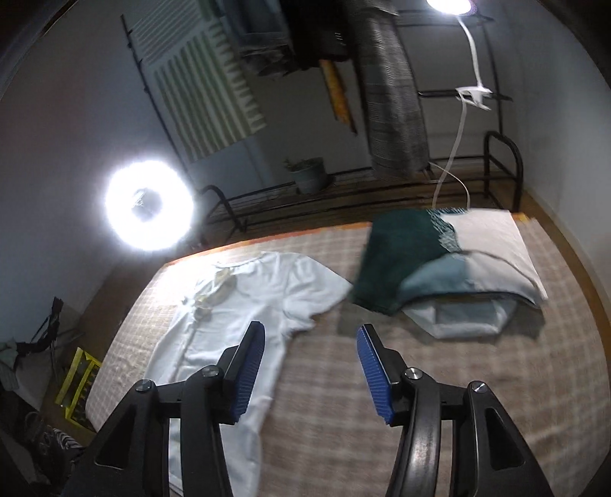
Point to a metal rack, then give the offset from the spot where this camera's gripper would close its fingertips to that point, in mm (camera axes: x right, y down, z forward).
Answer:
[382, 187], offset (278, -319, 678)

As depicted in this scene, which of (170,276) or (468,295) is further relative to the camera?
(170,276)

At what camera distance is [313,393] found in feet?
0.89

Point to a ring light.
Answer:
(149,207)

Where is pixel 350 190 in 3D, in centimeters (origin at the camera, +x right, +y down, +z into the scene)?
(16.8, -28.4, 86.0)

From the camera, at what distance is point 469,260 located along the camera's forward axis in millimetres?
277

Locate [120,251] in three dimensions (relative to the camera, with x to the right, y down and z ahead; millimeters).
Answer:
(-2161, -152, 2087)

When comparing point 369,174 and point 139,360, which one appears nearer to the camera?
point 139,360

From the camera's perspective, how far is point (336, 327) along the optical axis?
336 millimetres

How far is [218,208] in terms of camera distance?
127.4 centimetres

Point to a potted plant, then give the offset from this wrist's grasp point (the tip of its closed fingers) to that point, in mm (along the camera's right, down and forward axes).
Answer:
(309,174), offset (10, -386, 741)

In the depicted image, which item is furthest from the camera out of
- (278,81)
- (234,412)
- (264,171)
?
(264,171)

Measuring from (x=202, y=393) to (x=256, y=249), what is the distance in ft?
1.72

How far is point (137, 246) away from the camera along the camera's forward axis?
0.64 metres

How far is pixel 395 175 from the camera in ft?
1.94

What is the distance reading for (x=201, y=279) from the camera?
558 millimetres

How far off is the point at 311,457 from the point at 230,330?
26.0 centimetres

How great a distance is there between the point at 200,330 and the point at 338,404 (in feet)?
1.00

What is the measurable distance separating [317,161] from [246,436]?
0.91m

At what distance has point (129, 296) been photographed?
1.36 meters
